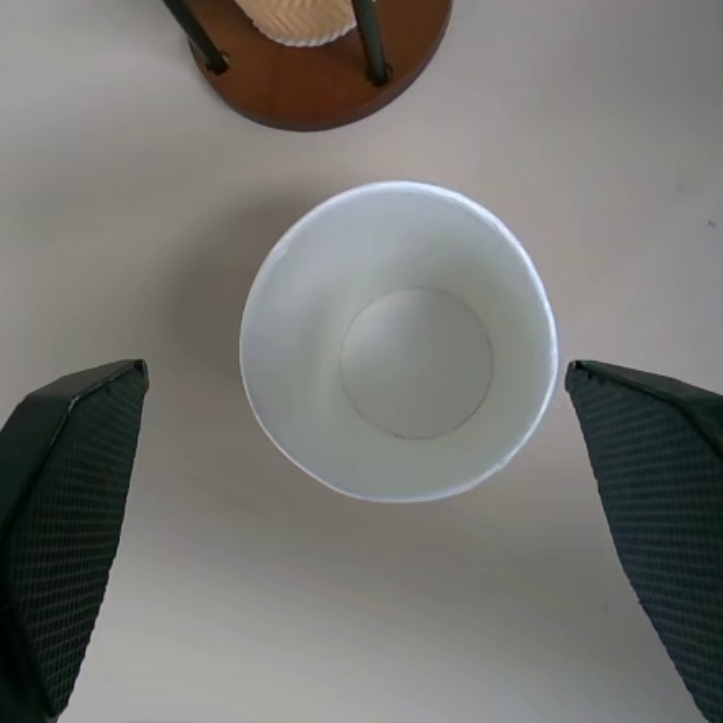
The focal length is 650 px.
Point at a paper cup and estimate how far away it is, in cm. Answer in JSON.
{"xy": [399, 338], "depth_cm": 23.8}
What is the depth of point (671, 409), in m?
0.08
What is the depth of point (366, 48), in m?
0.21
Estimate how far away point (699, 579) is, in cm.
7.1
